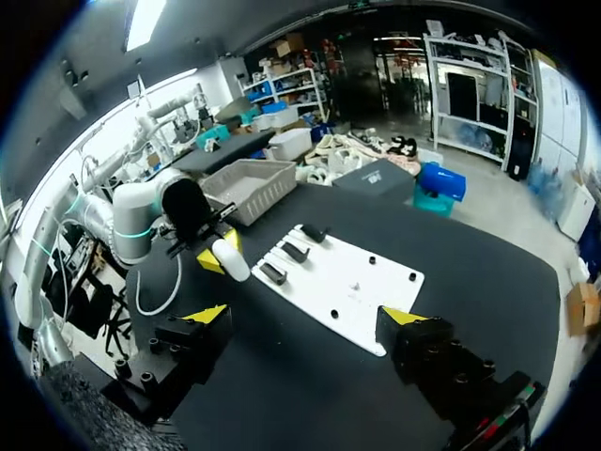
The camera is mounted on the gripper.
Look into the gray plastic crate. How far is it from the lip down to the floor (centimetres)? 8.0
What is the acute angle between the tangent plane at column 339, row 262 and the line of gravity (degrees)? 89
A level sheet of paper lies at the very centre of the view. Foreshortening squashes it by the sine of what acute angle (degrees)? 39
